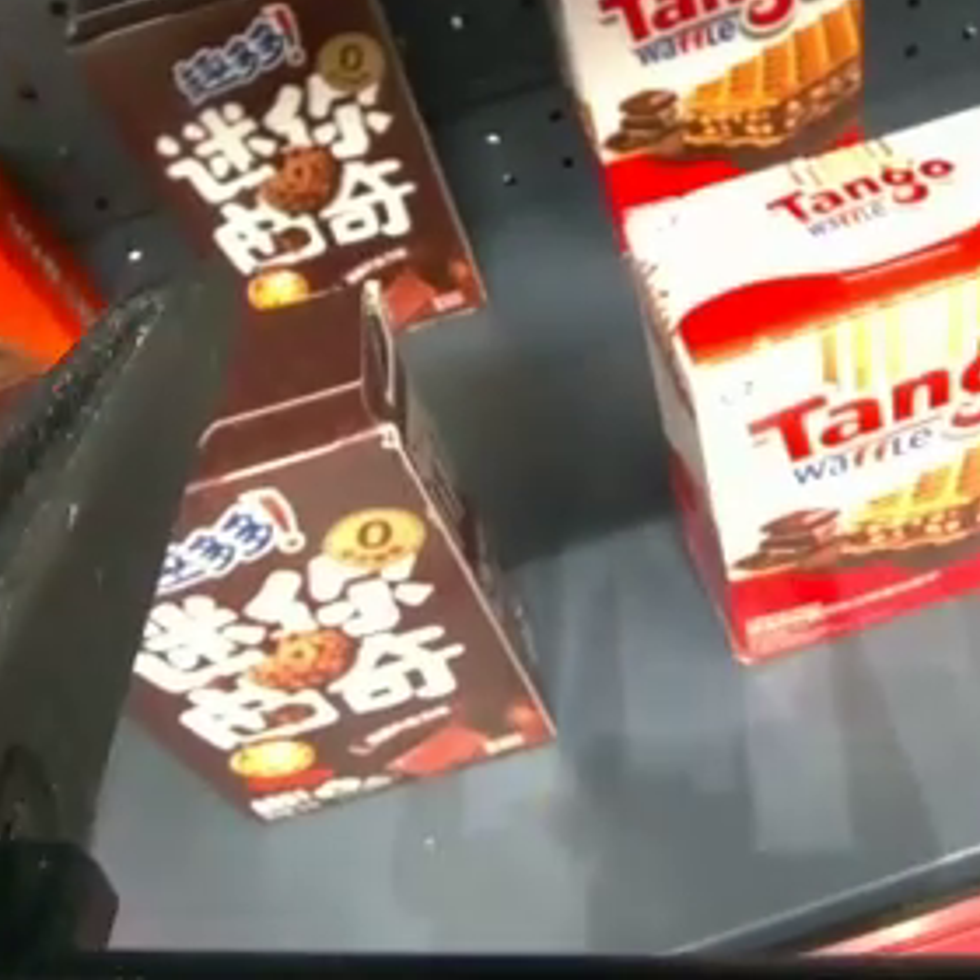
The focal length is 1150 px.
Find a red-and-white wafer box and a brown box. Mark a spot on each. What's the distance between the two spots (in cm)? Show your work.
Red-and-white wafer box: at (883, 281), depth ≈ 23.1 cm
Brown box: at (229, 33), depth ≈ 34.2 cm
Difference across the image ≈ 18.6 cm
Depth difference = 34.2 - 23.1 = 11.1 cm
Straight-line distance = sqrt(difference across the image^2 + depth difference^2) = sqrt(18.6^2 + 11.1^2) = 21.7 cm
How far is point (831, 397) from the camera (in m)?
0.245
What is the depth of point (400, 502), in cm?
22.7
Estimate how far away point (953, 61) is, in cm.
48.3
